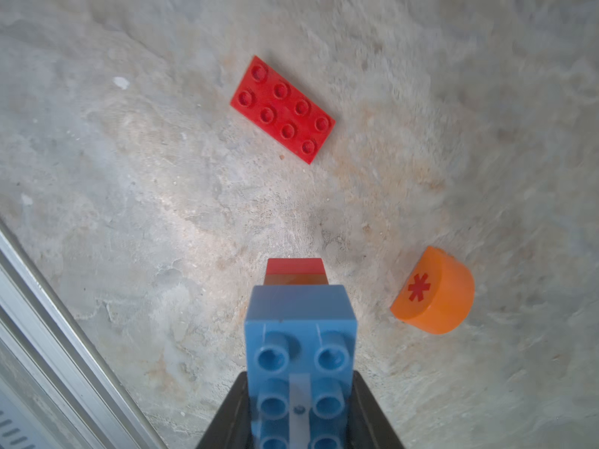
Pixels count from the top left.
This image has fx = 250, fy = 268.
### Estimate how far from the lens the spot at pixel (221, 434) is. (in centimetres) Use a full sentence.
In this image, the depth of the spot at pixel (221, 434) is roughly 6.1 cm.

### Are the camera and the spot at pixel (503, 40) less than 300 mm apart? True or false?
true

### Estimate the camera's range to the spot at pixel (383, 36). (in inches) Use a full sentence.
In this image, the depth of the spot at pixel (383, 36) is roughly 7.3 in.

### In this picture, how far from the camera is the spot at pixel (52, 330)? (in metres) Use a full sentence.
The range from the camera to the spot at pixel (52, 330) is 0.212 m.

